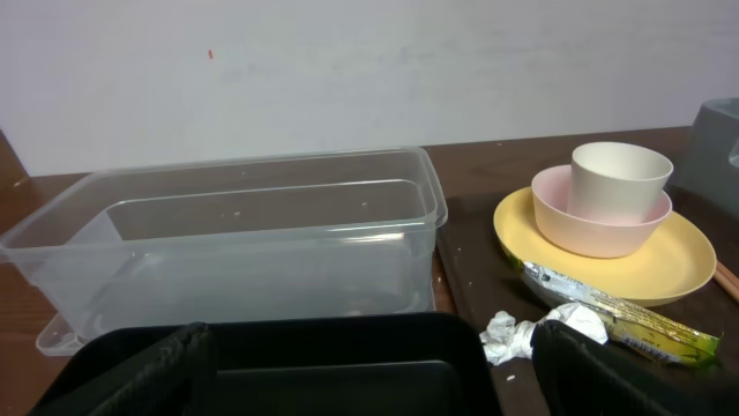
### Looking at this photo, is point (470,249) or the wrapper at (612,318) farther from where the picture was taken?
Point (470,249).

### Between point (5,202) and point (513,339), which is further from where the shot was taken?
Point (5,202).

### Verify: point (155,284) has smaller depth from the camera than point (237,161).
Yep.

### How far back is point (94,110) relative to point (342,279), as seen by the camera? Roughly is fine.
About 28 centimetres.

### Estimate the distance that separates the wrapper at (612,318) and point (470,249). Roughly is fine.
About 14 centimetres.

